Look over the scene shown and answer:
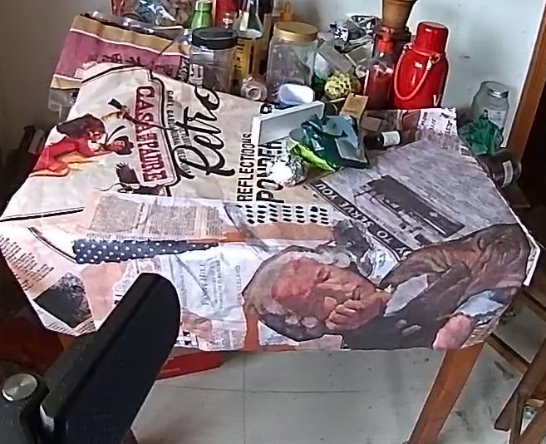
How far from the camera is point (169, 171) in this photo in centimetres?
76.9

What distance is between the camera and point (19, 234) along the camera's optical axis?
2.065 feet

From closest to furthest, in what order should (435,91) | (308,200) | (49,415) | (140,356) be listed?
(49,415) < (140,356) < (308,200) < (435,91)

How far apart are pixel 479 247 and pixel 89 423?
64.8 centimetres

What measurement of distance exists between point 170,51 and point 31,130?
0.602 meters

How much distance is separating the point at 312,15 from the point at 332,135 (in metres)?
0.513

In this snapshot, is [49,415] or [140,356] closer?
[49,415]

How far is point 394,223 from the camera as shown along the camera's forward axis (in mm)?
697

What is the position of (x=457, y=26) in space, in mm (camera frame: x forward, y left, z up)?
(1177, -461, 496)

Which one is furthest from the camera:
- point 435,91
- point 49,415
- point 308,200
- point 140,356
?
point 435,91

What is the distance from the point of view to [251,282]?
66.5cm

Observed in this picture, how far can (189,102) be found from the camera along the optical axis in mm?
909

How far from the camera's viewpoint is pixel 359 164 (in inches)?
31.49

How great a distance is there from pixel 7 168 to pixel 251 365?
0.860m

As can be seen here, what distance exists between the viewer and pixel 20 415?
0.079 m

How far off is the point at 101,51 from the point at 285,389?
893mm

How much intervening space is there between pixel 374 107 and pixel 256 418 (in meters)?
0.776

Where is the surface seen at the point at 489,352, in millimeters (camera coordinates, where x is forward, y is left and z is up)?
(1371, -607, -398)

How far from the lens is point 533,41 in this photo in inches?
47.15

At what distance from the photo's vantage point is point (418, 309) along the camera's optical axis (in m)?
0.703

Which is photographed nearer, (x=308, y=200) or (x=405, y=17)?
(x=308, y=200)

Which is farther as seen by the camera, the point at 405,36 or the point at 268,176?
the point at 405,36

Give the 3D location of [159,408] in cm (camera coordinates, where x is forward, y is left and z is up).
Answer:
(118.4, 29.1, -45.8)
